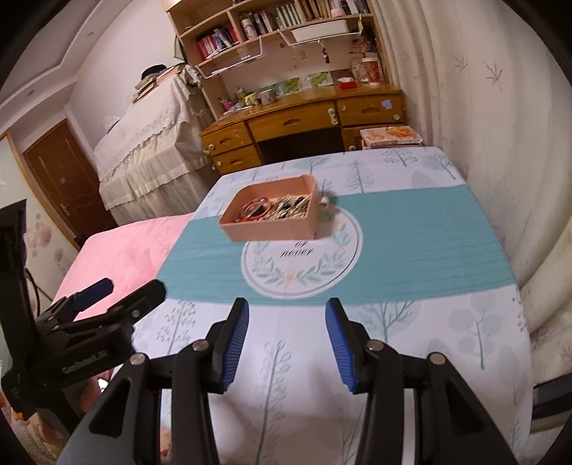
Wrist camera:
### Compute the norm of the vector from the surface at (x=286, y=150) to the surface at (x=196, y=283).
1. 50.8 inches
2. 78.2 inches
1. 50.8 inches

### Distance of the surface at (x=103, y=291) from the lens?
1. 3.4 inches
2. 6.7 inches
2. 6.7 inches

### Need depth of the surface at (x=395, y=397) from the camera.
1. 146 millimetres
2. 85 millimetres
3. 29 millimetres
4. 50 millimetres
4. 50 millimetres

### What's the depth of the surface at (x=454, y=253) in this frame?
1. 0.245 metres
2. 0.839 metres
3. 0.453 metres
1. 0.245 metres

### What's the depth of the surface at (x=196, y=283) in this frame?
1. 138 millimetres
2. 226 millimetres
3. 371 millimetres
3. 371 millimetres

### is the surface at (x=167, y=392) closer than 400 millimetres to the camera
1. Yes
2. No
1. Yes

